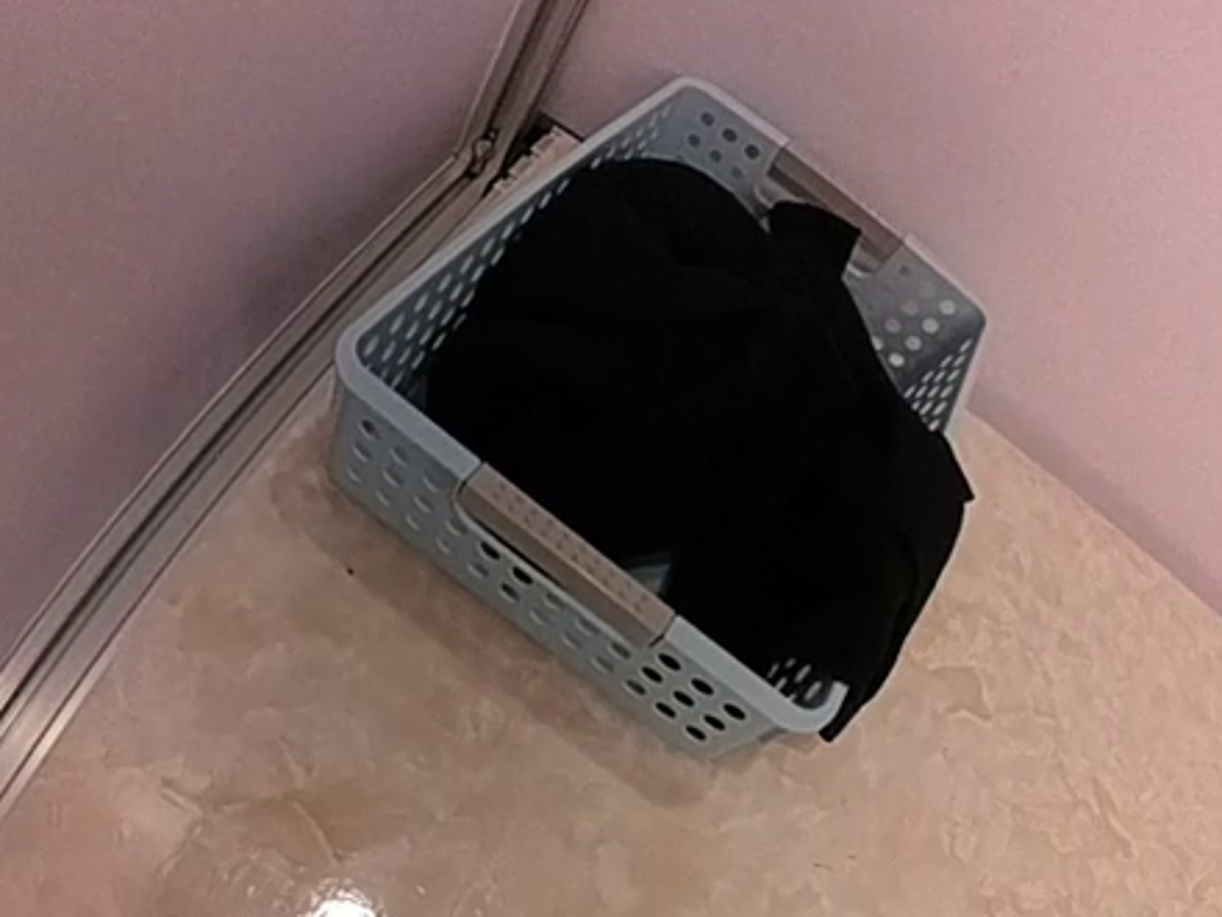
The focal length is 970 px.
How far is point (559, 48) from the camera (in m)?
0.499
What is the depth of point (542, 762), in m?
0.363
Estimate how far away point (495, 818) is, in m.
0.346
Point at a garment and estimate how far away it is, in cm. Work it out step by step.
Position in the image: (662, 362)
Endpoints: (527, 229), (944, 566)
Size in the image = √((944 − 527)² + (566 − 229)²) = 536 px
Actual size ≈ 21.9 cm
Depth = focal length × actual size ÷ size in the image = 970 × 21.9 ÷ 536 = 39.6 cm
